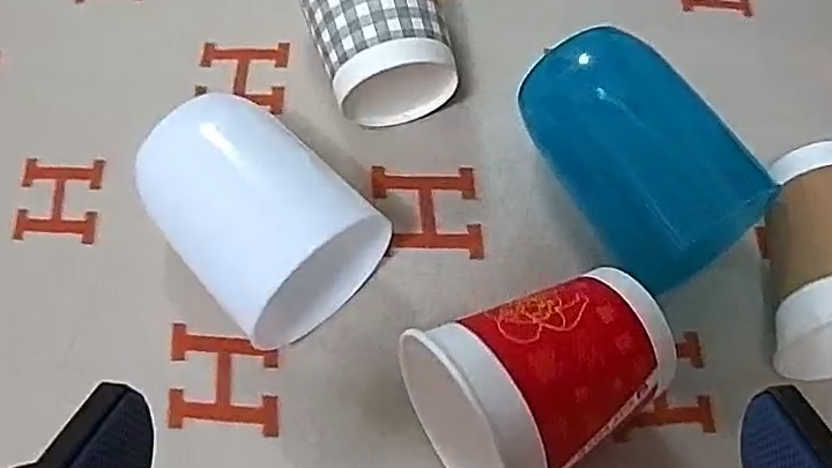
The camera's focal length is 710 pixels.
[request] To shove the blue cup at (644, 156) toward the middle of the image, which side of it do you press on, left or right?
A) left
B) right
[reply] B) right
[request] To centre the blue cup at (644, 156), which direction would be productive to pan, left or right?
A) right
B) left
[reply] A) right
